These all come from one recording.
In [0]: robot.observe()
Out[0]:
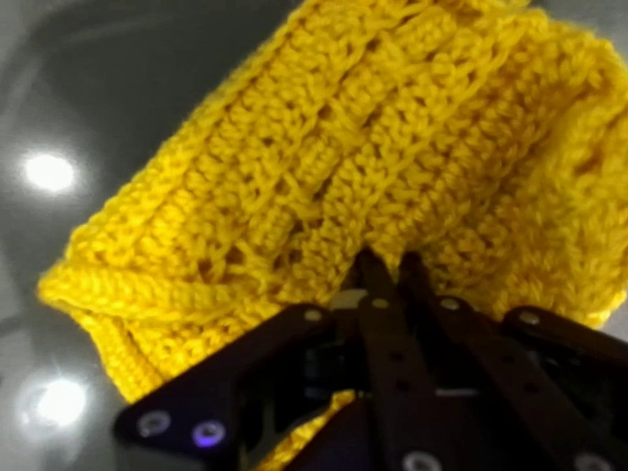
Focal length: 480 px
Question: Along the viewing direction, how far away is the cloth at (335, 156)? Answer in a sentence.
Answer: The cloth at (335, 156) is at a depth of 13.7 cm.

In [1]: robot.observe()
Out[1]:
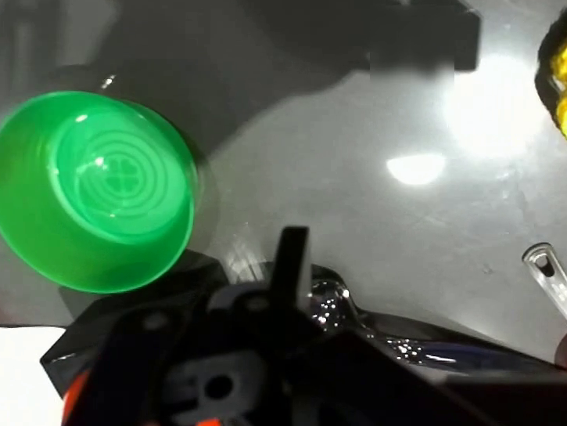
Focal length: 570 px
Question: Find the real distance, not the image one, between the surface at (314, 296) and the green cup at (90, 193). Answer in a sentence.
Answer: As the crow flies, the surface at (314, 296) to the green cup at (90, 193) is 15.8 cm.

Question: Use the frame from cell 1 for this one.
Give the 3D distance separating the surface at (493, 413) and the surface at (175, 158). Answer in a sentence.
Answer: The real-world distance between the surface at (493, 413) and the surface at (175, 158) is approximately 28.1 cm.

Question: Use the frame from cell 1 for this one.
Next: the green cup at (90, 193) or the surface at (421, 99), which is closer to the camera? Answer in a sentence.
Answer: The green cup at (90, 193) and the surface at (421, 99) differ in depth, and the closer of them is the surface at (421, 99).

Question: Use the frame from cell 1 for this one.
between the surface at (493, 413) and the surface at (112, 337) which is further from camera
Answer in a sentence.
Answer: Of the pair the surface at (493, 413) and the surface at (112, 337), the one farther out is the surface at (112, 337).

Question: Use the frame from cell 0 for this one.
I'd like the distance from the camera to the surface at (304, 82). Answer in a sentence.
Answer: From where the picture was taken, the surface at (304, 82) is about 13.3 cm away.

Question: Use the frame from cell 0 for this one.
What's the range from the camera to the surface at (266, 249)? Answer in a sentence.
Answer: The surface at (266, 249) has a depth from the camera of 14.0 cm.

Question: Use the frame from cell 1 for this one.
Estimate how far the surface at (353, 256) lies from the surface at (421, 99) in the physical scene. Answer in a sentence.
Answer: The real-world distance between the surface at (421, 99) and the surface at (353, 256) is approximately 11.2 cm.

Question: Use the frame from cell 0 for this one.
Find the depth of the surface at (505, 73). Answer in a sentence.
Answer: The surface at (505, 73) has a depth from the camera of 13.6 cm.

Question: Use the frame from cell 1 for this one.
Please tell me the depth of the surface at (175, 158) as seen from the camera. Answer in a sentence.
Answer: The z-distance from the camera to the surface at (175, 158) is 34.3 cm.

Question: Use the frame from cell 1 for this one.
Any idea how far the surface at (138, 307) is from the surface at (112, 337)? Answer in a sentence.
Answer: The segment joining the surface at (138, 307) and the surface at (112, 337) has a length of 27.5 cm.

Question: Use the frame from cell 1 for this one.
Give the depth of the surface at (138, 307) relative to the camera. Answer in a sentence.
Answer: Along the camera's viewing axis, the surface at (138, 307) is 37.6 cm out.

